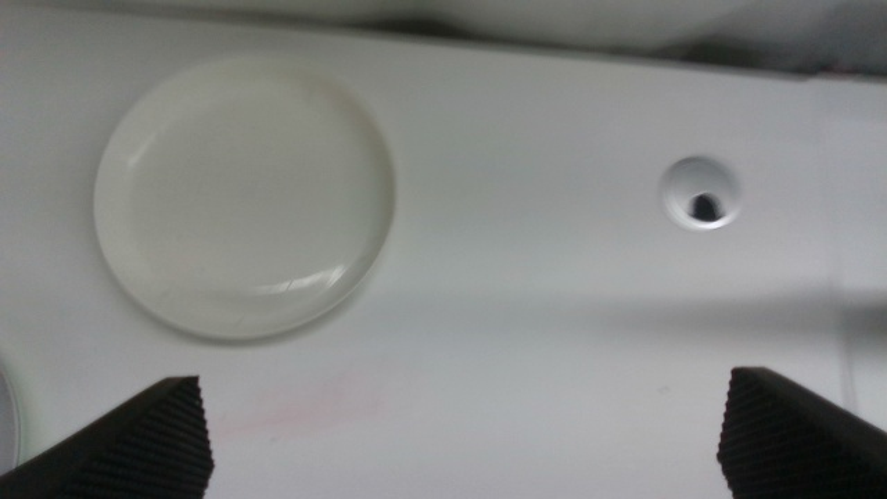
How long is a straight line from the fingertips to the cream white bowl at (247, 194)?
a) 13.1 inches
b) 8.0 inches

a

